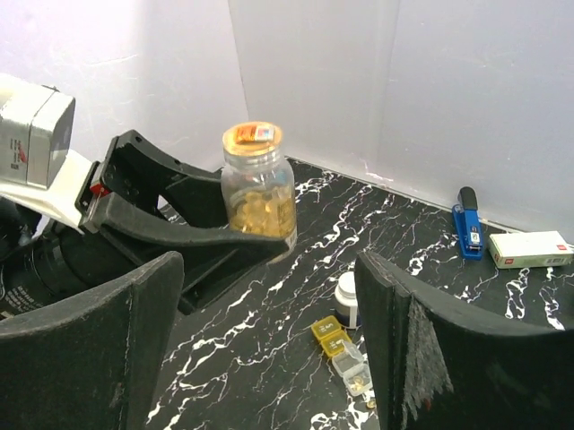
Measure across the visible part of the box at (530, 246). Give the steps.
Actual span ≈ 6.0 cm
Edge pixels: (530, 233), (531, 267)
Span in pixels = √((531 − 530)² + (267 − 233)²) = 34 px
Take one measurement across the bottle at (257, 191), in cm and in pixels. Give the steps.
Actual span ≈ 7.4 cm
Edge pixels: (254, 122), (260, 233)
Span in pixels = √((260 − 254)² + (233 − 122)²) = 111 px
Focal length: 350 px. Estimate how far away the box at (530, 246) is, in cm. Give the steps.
Depth = focal length × actual span ÷ span in pixels = 350 × 6.0 ÷ 34 = 61.8 cm
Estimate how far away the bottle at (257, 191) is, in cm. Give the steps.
Depth = focal length × actual span ÷ span in pixels = 350 × 7.4 ÷ 111 = 23.3 cm
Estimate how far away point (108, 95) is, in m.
0.686
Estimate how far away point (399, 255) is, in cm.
65.5
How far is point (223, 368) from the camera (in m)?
0.521
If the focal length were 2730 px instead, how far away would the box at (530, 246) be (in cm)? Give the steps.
Depth = focal length × actual span ÷ span in pixels = 2730 × 6.0 ÷ 34 = 481.8 cm
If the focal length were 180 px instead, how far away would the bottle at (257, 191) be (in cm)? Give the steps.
Depth = focal length × actual span ÷ span in pixels = 180 × 7.4 ÷ 111 = 12.0 cm
